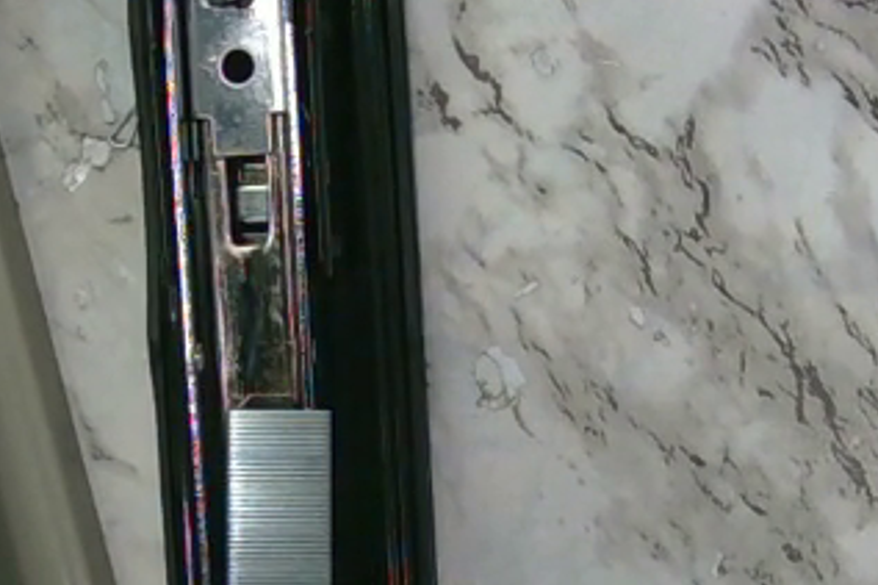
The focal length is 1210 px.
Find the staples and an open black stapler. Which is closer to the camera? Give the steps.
Staples: pixel (278, 511), depth ≈ 14.4 cm
Open black stapler: pixel (394, 220), depth ≈ 16.5 cm
Depths: 14.4 < 16.5
Closer to the camera: staples
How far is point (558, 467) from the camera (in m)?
0.176
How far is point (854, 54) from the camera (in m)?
0.158
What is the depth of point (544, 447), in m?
0.176
